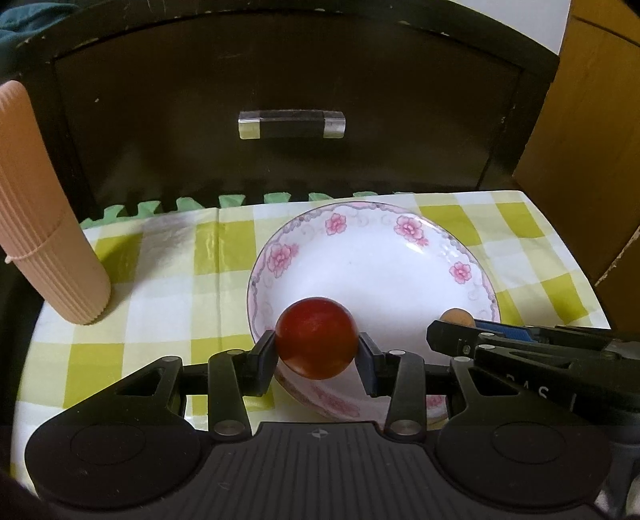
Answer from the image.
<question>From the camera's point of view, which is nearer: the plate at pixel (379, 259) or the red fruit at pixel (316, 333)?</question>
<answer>Going with the red fruit.</answer>
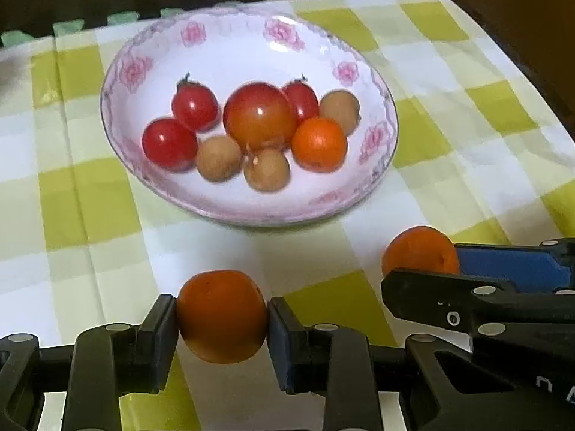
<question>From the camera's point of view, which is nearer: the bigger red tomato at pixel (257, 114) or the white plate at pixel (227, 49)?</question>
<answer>Going with the bigger red tomato.</answer>
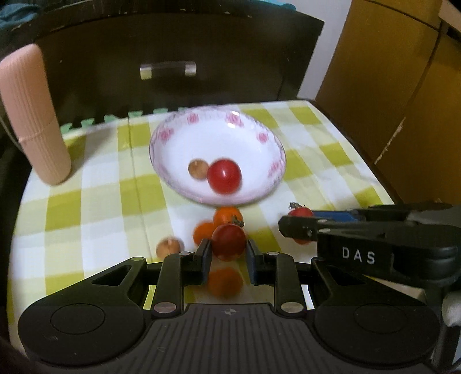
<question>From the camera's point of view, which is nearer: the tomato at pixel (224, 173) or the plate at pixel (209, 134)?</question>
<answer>Going with the tomato.</answer>
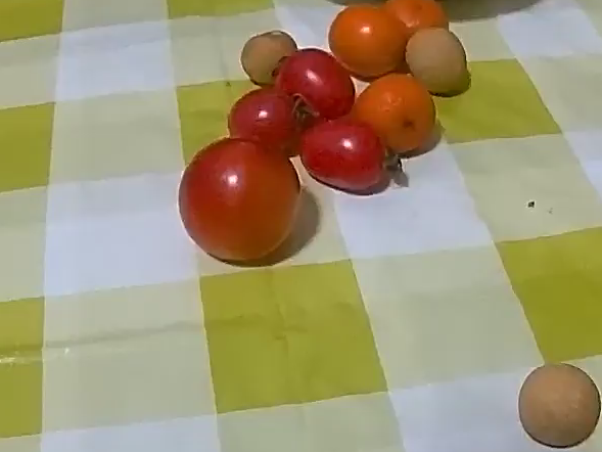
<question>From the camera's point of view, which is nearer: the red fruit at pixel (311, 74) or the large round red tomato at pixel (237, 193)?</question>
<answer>Going with the large round red tomato.</answer>
